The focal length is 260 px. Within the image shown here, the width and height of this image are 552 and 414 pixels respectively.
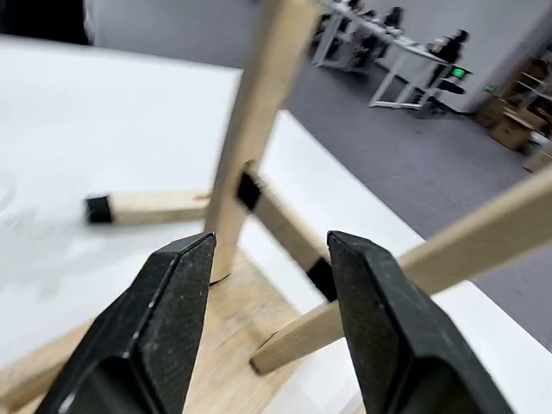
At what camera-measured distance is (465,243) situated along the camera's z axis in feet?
0.289

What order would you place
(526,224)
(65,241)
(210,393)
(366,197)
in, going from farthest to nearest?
1. (366,197)
2. (65,241)
3. (210,393)
4. (526,224)

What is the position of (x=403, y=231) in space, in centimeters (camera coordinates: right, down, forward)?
(22.6, 1.5, 45.8)

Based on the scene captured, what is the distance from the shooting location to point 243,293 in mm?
254

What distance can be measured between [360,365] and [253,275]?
20.4 centimetres

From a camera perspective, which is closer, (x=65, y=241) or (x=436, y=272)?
(x=436, y=272)

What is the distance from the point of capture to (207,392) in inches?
7.61

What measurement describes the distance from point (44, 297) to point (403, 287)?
11.30 inches

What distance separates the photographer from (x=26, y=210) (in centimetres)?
27.2

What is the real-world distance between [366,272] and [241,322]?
0.193m

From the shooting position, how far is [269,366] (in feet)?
0.658

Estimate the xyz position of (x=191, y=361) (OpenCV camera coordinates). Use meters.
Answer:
(-0.024, 0.040, 0.076)

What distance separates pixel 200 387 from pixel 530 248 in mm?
209

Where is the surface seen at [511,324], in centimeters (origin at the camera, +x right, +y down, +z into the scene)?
(34.3, 14.7, 37.6)

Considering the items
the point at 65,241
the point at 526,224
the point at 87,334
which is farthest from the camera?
the point at 65,241

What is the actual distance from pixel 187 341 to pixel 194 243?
0.094 feet

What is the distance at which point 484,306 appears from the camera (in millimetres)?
388

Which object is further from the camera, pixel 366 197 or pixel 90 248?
pixel 366 197

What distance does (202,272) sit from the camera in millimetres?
87

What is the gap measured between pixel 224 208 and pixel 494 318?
0.427 m

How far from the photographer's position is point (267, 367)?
7.97 inches

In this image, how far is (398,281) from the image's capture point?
0.208 feet

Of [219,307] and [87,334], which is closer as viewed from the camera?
[87,334]
